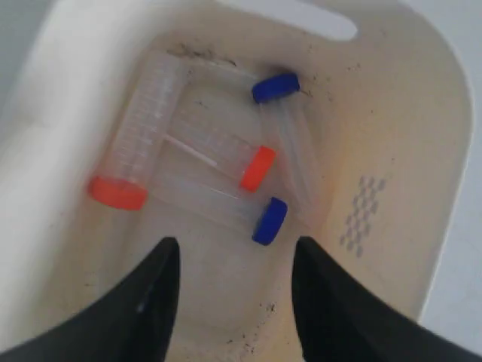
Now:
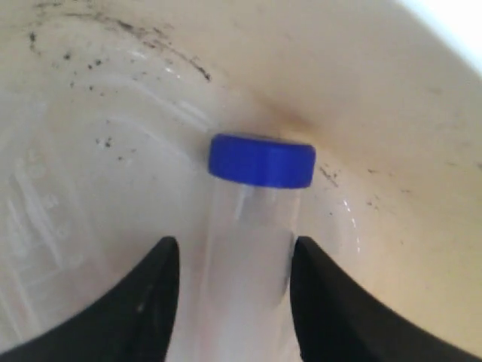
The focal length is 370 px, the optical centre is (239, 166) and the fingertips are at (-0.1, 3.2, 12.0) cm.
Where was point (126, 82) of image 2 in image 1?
[202, 77]
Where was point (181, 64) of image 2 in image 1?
[221, 62]
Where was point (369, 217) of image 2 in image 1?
[333, 107]
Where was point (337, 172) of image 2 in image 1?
[309, 89]
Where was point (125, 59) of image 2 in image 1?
[199, 67]
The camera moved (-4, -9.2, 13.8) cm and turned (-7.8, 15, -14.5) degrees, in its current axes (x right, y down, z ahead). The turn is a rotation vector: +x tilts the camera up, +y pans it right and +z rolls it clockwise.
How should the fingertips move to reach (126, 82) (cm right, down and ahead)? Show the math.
Match in image 1: (202, 77)
Lens distortion: small
With the camera's turn undone = (202, 77) rotated by (7.8, -15, 14.5) degrees = (129, -5)
Disparity in y = -5 − 82 = -87 px
Pixels from centre = -5 − 166 = -171 px
Depth = (focal length × move down − pixels from centre × move ahead) ÷ disparity = (370 × (-9.2) − (-171) × 13.8) ÷ (-87) = (-3404 − (-2359.8)) ÷ (-87) = -1044.2 ÷ (-87) = 12.0 cm
Right of the camera = (x − centre x) × depth ÷ focal length = (126 − 239) × 12.0 ÷ 370 = -3.7 cm
Down from the camera = (y − centre y) × depth ÷ focal length = (82 − 166) × 12.0 ÷ 370 = -2.7 cm
From the fingertips = (right, down, depth) − fingertips = (-3.7, -2.7, 12.0) − (-0.1, 3.2, 12.0) = (-3.6, -5.9, 0.0) cm
Would closing now pinch that exact spot? no
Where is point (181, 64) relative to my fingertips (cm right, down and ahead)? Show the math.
Match in image 1: (221, 62)
Lens distortion: small
With the camera's turn undone = (221, 62) rotated by (7.8, -15, 14.5) degrees = (154, -14)
Disparity in y = -14 − 64 = -78 px
Pixels from centre = -14 − 166 = -180 px
Depth = (focal length × move down − pixels from centre × move ahead) ÷ disparity = (370 × (-9.2) − (-180) × 13.8) ÷ (-78) = (-3404 − (-2484)) ÷ (-78) = -920 ÷ (-78) = 11.8 cm
Right of the camera = (x − centre x) × depth ÷ focal length = (181 − 239) × 11.8 ÷ 370 = -1.8 cm
Down from the camera = (y − centre y) × depth ÷ focal length = (64 − 166) × 11.8 ÷ 370 = -3.3 cm
From the fingertips = (right, down, depth) − fingertips = (-1.8, -3.3, 11.8) − (-0.1, 3.2, 12.0) = (-1.7, -6.5, -0.2) cm
Would closing now pinch that exact spot? no
